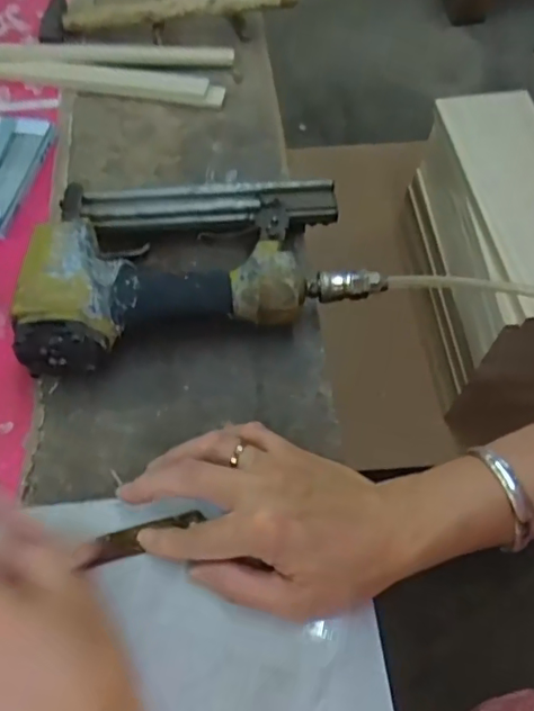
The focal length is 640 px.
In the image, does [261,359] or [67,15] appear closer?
[261,359]

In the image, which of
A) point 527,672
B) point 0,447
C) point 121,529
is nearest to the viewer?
point 121,529

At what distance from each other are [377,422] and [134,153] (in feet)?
1.456

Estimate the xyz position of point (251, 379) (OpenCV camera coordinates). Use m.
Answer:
(-0.011, 0.017, 0.451)

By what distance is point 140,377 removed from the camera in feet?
1.468

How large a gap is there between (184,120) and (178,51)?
8.2cm

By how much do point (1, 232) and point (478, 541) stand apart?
1.359 feet

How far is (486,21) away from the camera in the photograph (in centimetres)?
179.5

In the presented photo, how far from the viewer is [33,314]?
0.403 m

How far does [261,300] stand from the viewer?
1.416 feet

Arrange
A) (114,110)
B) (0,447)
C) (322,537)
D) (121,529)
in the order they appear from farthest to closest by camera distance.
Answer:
(114,110) → (0,447) → (121,529) → (322,537)

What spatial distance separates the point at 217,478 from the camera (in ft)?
1.153

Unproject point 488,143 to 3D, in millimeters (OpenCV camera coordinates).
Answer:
(225, -216, 675)

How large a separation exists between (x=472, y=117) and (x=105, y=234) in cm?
41.5

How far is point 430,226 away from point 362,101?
86.5 centimetres

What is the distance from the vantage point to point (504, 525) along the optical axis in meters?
0.343

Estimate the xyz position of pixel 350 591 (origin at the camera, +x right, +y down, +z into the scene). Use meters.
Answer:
(0.044, 0.126, 0.334)

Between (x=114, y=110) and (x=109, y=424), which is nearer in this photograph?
(x=109, y=424)

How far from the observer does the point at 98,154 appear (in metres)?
0.566

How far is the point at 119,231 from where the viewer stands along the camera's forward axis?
19.14 inches

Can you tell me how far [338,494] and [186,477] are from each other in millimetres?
86

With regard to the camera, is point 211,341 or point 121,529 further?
point 211,341

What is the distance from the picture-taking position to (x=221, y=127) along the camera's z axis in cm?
56.7
